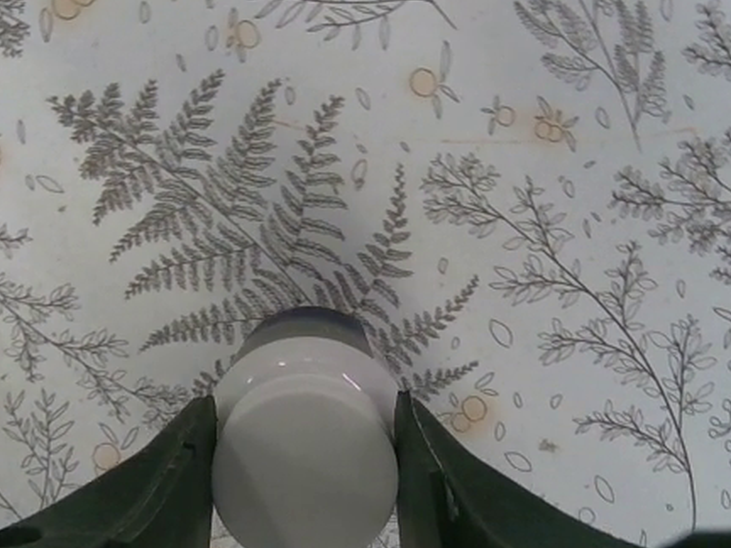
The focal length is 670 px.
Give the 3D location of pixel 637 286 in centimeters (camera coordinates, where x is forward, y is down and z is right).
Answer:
(22.2, 0.5, 8.8)

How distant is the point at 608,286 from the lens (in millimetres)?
222

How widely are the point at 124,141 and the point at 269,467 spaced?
0.12 meters

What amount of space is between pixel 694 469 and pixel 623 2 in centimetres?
15.4

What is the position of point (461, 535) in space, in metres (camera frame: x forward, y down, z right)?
(0.085, 0.034, 0.012)

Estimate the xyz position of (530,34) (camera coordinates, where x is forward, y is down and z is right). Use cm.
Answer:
(21.3, -7.3, 5.0)

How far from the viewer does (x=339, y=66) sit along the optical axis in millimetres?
209

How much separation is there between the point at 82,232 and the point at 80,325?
3.0 cm

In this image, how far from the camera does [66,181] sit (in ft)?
0.68

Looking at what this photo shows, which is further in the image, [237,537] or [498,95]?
[498,95]

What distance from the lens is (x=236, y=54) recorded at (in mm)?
206

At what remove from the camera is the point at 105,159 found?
20.6 centimetres

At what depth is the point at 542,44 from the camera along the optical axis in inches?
8.39

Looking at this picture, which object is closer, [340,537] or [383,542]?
[340,537]

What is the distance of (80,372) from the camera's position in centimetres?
21.1

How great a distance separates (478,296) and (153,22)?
132 millimetres

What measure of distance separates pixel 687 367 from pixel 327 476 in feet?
0.49

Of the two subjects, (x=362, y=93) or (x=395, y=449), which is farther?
(x=362, y=93)

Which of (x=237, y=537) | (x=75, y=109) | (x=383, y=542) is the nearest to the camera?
(x=237, y=537)

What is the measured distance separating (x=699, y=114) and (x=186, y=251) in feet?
0.55

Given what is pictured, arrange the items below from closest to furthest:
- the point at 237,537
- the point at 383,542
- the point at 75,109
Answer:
the point at 237,537 < the point at 75,109 < the point at 383,542

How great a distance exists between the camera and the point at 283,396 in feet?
0.42

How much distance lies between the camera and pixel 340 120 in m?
0.21
